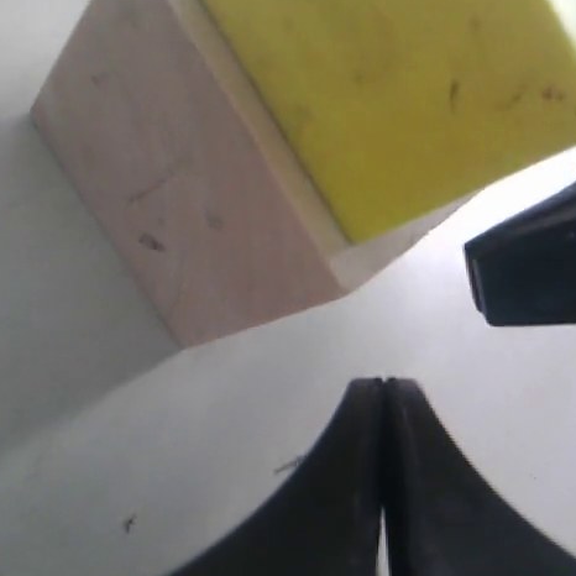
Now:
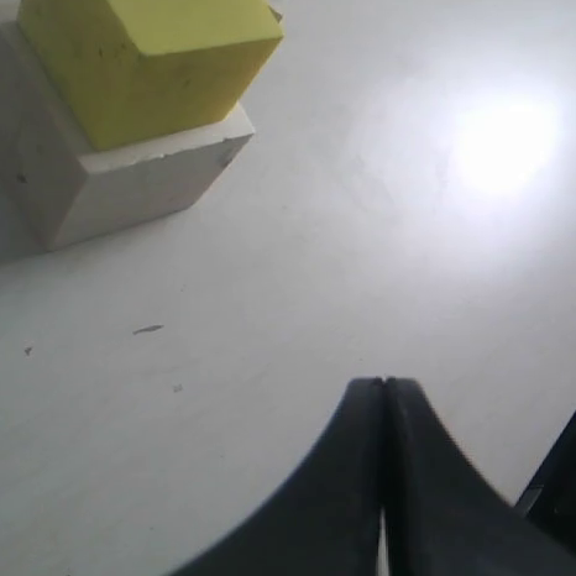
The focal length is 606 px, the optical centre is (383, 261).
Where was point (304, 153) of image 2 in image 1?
hidden
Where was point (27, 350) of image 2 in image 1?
[128, 524]
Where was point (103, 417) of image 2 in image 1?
out of view
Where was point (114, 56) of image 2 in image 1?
[497, 106]
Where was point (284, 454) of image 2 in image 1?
out of view
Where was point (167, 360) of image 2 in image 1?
hidden
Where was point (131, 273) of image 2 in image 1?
[275, 373]
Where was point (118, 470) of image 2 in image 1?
out of view
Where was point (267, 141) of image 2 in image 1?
hidden
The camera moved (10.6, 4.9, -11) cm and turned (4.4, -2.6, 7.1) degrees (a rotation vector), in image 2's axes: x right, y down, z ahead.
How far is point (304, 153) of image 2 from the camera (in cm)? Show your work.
Match in image 1: hidden, so can't triangulate
Estimated depth ~ 40.6 cm
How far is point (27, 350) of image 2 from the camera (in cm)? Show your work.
Match in image 1: (128, 524)
Lens distortion: small
Corrected for the turn = (128, 524) rotated by (-4.4, 2.6, -7.1) degrees = (188, 605)
Disparity in y = 605 - 350 = 255 px
Pixels from centre = 605 - 261 = 344 px
Depth = (focal length * move down - pixels from centre * move ahead) / disparity = (606 * 4.9 - 344 * (-11)) / 255 = (2969.4 - (-3784)) / 255 = 6753.4 / 255 = 26.5 cm
